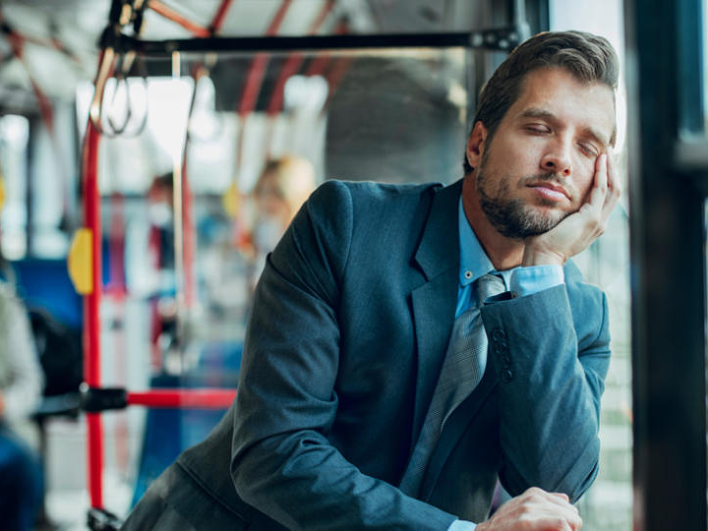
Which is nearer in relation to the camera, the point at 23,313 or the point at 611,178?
the point at 611,178

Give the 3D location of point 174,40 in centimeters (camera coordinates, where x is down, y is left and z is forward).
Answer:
(-45, 36, 179)

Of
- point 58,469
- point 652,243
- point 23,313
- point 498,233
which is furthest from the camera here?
point 58,469

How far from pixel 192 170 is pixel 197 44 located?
124cm

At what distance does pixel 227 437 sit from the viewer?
4.37ft

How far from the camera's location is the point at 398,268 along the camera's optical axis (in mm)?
1175

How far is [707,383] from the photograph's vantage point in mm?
938

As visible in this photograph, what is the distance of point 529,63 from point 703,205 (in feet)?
0.90

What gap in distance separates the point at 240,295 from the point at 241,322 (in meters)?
0.28

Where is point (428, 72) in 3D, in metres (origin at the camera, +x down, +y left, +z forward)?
(-0.43, -0.16, 1.96)

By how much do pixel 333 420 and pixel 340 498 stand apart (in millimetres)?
115

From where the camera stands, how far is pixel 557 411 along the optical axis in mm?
1080

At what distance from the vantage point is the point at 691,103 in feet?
3.08

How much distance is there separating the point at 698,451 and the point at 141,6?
58.6 inches

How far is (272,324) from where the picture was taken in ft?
3.77

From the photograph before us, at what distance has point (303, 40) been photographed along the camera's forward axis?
1.71 meters

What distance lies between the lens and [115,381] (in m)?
5.10

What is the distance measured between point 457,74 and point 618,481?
0.97 metres

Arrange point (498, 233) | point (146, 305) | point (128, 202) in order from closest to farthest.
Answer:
point (498, 233) → point (146, 305) → point (128, 202)

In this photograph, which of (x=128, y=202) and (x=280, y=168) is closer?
(x=280, y=168)

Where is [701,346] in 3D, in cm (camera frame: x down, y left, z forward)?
(8, -36, 92)

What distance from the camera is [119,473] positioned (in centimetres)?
475

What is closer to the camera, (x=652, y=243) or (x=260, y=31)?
(x=652, y=243)
